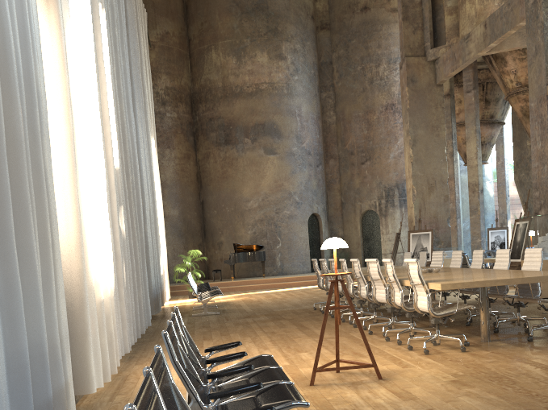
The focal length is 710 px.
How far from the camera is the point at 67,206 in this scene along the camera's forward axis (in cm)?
613

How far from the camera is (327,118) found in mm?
29082

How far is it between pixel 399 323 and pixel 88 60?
4858mm

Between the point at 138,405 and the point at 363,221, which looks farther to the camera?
the point at 363,221

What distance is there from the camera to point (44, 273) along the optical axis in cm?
450

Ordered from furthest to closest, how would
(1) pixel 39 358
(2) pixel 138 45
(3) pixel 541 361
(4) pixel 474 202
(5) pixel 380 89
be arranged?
(5) pixel 380 89 > (4) pixel 474 202 > (2) pixel 138 45 > (3) pixel 541 361 > (1) pixel 39 358

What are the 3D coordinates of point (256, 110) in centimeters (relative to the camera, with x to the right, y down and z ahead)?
(-62, -338, 2681)

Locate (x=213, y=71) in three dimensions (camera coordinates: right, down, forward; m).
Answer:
(-2.19, -4.85, 27.36)

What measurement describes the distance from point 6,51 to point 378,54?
2468 cm

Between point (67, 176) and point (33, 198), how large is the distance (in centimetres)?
183

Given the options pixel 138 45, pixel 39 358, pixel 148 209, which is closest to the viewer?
pixel 39 358

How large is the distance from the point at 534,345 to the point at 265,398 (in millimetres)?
4537

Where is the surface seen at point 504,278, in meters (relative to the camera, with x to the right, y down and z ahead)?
(2.37, 0.75, 7.16)

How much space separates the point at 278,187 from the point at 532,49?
13.5 m

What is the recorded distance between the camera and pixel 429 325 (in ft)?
32.0

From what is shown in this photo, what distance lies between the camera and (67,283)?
6083 millimetres

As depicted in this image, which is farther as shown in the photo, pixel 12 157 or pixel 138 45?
pixel 138 45

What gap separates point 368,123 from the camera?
27765 mm

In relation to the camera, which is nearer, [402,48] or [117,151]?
[117,151]

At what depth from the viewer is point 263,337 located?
9980 mm

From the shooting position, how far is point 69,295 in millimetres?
6075

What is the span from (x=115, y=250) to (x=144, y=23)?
1384 cm

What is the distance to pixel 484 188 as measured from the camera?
43.5 m
